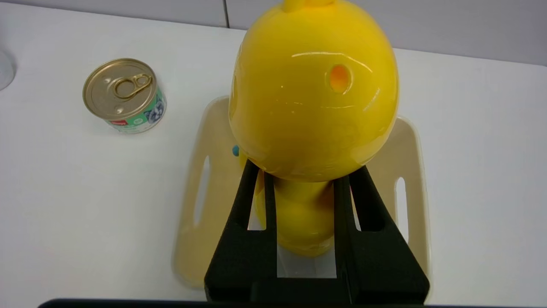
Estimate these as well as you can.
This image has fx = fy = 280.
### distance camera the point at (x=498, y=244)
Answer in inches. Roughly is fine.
10

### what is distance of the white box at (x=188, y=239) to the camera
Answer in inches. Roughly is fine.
10

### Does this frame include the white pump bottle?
No

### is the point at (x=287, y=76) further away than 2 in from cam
Yes

